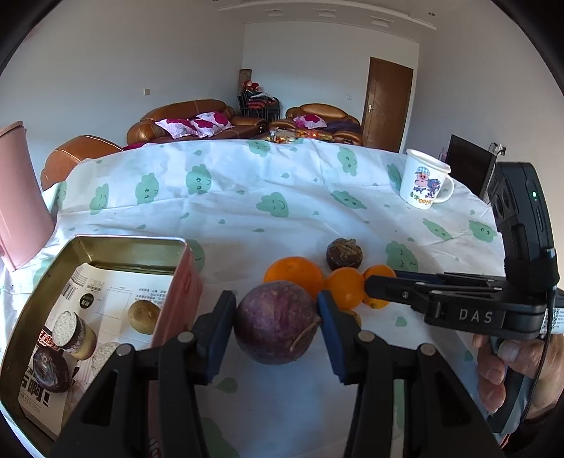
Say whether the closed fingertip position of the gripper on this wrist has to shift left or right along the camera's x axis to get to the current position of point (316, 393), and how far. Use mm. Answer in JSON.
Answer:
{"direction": "right", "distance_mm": 27}

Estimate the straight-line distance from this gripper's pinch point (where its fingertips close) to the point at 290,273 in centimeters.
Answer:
3.2

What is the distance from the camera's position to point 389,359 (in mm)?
59

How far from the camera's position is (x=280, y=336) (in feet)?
0.30

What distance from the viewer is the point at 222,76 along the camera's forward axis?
3.08 m

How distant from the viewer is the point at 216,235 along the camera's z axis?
0.24 meters

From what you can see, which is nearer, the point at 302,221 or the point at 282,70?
the point at 302,221

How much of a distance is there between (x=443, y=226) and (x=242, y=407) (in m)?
0.41

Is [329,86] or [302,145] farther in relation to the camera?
[329,86]

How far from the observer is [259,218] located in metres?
0.27

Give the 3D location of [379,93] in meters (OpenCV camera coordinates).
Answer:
(2.024, -2.877, 3.109)

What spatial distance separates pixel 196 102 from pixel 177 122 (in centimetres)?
90.1

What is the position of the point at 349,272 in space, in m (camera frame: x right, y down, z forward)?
(0.060, 0.026, 0.166)

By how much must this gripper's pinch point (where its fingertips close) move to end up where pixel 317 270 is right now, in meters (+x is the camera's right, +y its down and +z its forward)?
(0.032, -0.012, 0.035)

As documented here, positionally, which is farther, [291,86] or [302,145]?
[291,86]

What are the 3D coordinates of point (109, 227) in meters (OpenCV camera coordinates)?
(-0.228, -0.019, 0.231)

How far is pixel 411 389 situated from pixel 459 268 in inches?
10.43

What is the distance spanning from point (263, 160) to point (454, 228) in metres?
0.38

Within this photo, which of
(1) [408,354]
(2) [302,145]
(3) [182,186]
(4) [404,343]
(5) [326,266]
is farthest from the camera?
(2) [302,145]

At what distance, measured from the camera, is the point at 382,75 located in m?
2.85

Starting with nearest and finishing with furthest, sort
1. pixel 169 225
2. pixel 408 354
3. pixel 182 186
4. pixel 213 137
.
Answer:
pixel 408 354, pixel 169 225, pixel 182 186, pixel 213 137

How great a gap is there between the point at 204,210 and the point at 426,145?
3.91 metres

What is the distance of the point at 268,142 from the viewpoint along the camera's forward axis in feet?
1.24

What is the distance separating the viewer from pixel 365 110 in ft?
11.18

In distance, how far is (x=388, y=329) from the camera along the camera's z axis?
0.511 ft

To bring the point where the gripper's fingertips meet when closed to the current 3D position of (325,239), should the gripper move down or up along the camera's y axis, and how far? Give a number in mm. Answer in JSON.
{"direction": "up", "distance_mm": 36}

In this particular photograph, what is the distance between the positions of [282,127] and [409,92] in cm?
274.7
